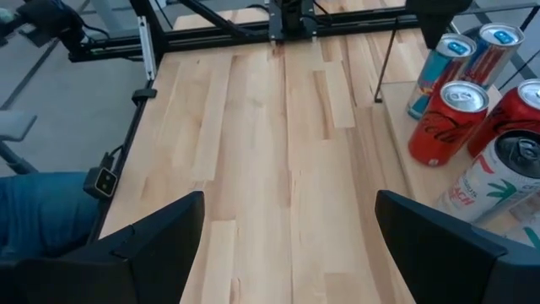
- If the end effector travels 4 inches straight along where it's pointed, does it stop short of the black-topped can at (499, 181)? Return JSON.
- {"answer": true}
- Along the approach axis only, how far from the fingertips to the red can at (456, 111)? Report lengths in inches. Return JSON.
- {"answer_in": 9.0}
- Looking down from my wrist, is the black-topped can at (499, 181) off to my left? Return JSON.
- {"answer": false}
- Compared with the jaws, is the red can at (456, 111) on the left or the right? Return JSON.
- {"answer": "right"}
